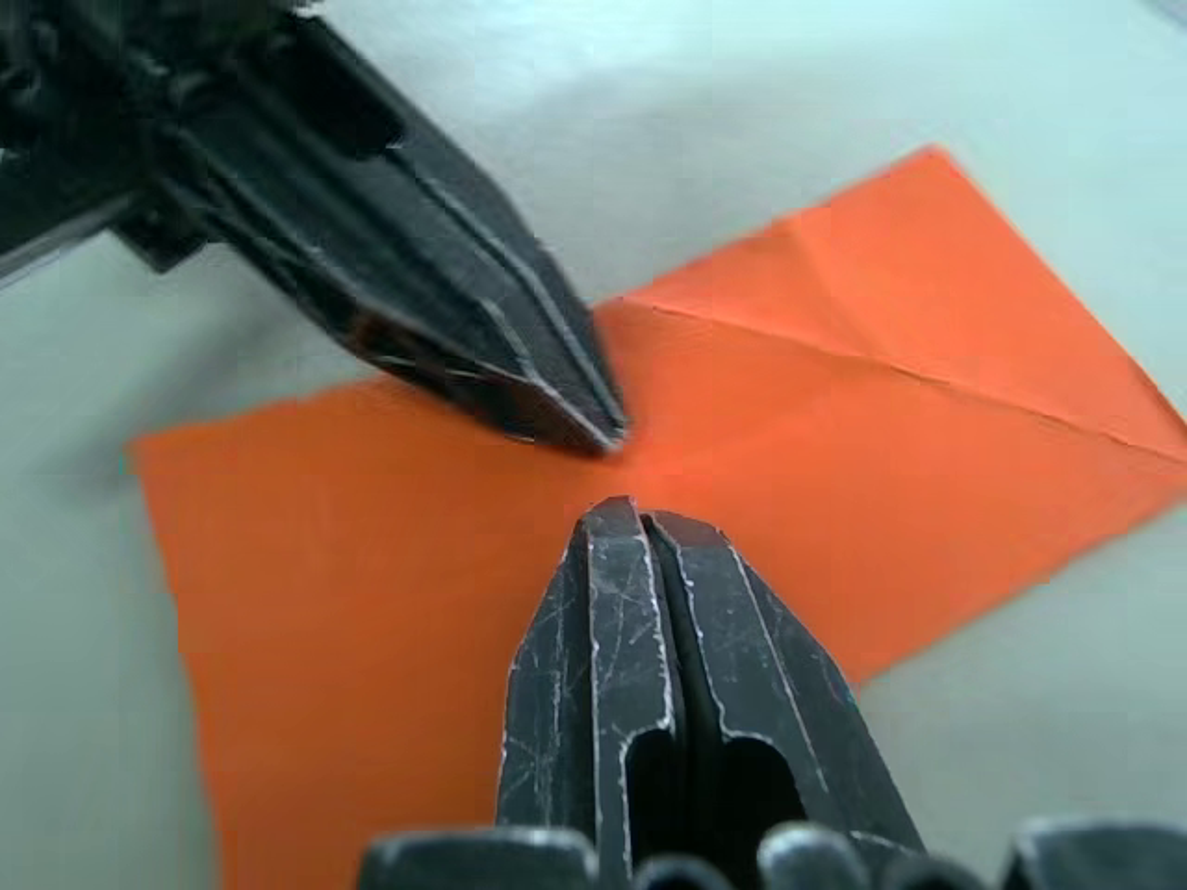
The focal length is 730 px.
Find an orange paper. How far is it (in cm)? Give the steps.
Location: (872, 390)
Edge pixels: (192, 683), (1113, 343)
Size in pixels = √((1113 - 192)² + (683 - 343)²) = 982 px
Actual size ≈ 14.9 cm
Distance from the camera = focal length · actual size / size in pixels = 730 · 14.9 / 982 = 11.1 cm
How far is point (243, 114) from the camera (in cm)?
9.4
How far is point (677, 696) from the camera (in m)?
0.062
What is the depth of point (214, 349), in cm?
12.1
